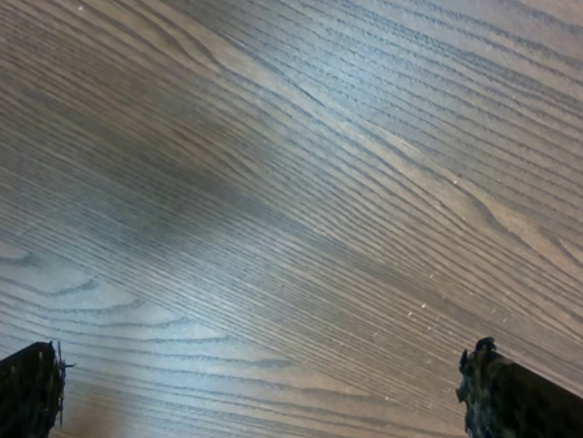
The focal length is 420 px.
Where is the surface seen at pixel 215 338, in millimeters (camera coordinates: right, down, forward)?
(-51, 80, 281)

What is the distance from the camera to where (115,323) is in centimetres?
26.6

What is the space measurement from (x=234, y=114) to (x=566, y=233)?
0.773 ft

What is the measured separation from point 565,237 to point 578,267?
0.028 m

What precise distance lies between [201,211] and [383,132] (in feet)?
0.384

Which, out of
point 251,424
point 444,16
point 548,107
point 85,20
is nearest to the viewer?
point 85,20

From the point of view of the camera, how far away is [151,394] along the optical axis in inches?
11.35

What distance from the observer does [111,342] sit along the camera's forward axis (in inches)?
10.65

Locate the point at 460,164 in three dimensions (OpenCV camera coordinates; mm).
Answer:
(103, -33, 265)

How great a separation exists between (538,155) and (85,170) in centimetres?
27.4

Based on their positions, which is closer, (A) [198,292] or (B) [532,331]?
(A) [198,292]

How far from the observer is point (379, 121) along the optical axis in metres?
0.249

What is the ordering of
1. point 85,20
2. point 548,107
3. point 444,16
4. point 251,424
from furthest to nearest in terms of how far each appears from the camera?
point 251,424
point 548,107
point 444,16
point 85,20

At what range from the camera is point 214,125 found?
0.771 feet

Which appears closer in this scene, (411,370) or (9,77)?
(9,77)

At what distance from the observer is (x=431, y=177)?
265 millimetres

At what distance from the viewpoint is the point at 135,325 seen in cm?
26.9

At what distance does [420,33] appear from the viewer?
236mm

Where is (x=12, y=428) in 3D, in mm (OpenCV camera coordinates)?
(-54, 41, 78)

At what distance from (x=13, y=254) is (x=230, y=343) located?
0.146m

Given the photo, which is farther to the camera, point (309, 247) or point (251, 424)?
point (251, 424)

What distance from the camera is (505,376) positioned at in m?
0.085

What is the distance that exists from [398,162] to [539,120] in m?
0.090
